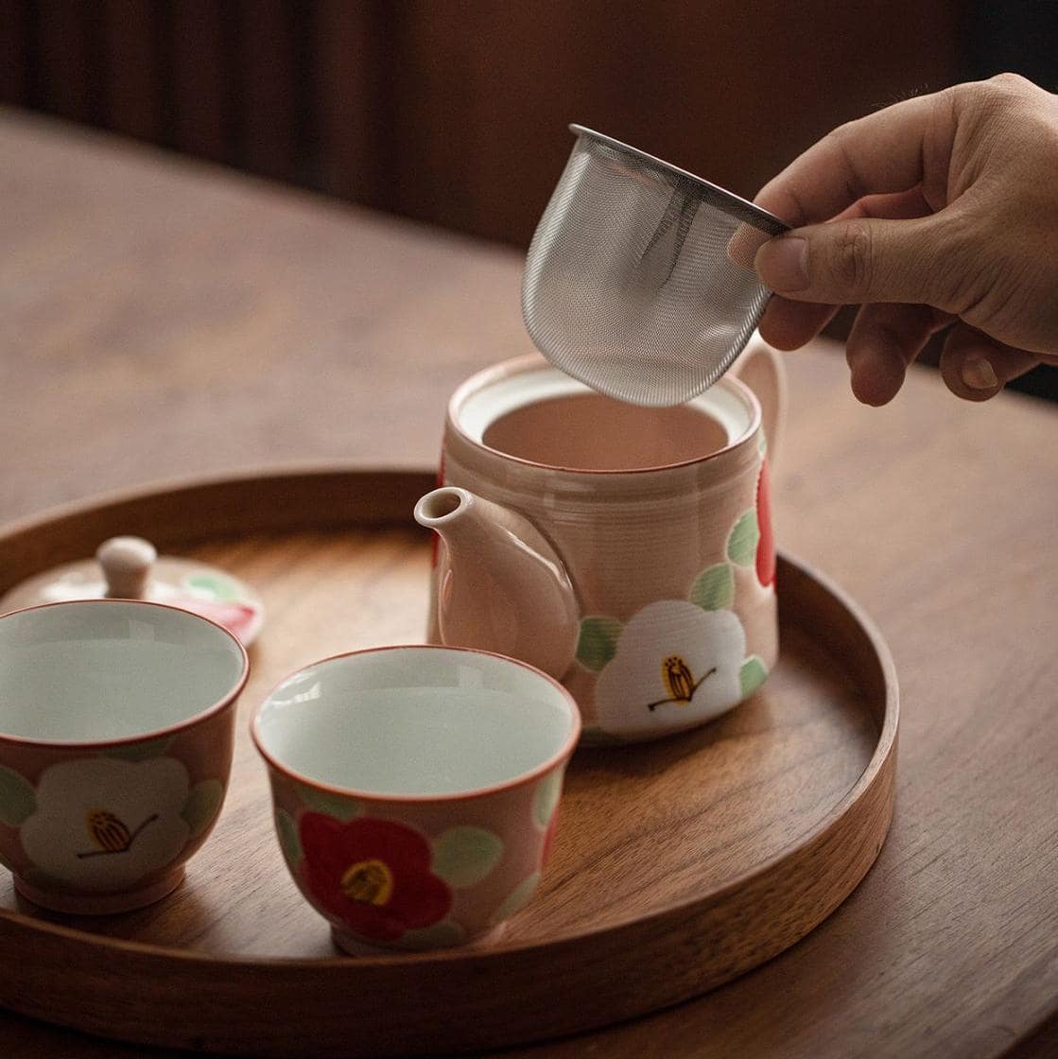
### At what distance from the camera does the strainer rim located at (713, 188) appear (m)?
0.638 meters.

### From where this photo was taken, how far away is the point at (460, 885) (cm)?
56.5 centimeters.

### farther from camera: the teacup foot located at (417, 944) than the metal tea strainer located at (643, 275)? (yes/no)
No.

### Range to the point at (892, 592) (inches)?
32.1 inches.

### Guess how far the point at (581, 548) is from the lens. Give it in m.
0.663 meters.

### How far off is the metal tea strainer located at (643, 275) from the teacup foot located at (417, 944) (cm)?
21.3 centimeters.

